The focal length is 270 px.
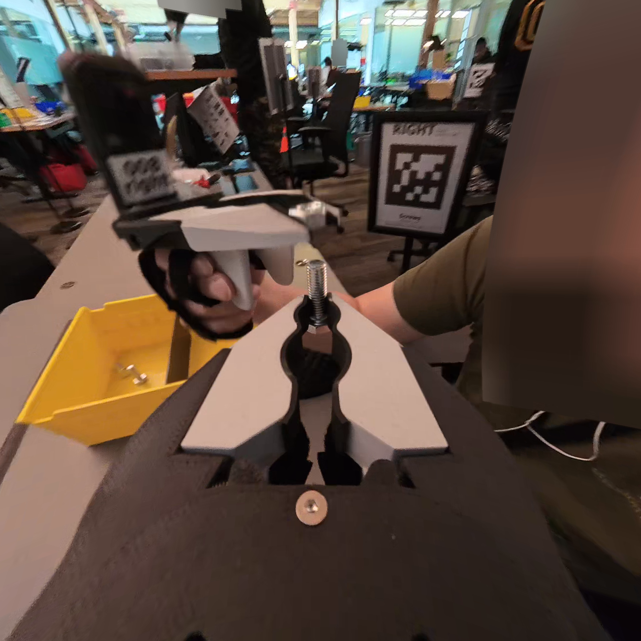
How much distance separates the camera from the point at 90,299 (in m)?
0.637

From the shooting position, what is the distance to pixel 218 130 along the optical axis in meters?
2.447

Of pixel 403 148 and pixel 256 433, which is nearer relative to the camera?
pixel 256 433

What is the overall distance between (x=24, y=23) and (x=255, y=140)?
16.540 ft

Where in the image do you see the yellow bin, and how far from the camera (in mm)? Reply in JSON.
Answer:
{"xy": [69, 392], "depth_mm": 375}

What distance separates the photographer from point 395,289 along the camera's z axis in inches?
15.13

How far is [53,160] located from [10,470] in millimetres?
4873

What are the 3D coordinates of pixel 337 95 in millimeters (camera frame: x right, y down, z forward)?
(126, -1715, 2048)

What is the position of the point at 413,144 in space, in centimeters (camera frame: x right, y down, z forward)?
(22.3, -42.1, 64.5)

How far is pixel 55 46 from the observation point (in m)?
3.914

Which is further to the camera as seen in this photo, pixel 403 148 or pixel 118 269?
pixel 118 269

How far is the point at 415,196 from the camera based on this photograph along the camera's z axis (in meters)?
0.725

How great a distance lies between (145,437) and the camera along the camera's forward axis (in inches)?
2.64

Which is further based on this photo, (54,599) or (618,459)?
(618,459)

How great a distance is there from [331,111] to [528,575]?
8.684 ft

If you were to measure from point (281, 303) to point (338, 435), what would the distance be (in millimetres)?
253

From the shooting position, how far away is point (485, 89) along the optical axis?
86.87 inches

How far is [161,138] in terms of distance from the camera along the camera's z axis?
18.9cm
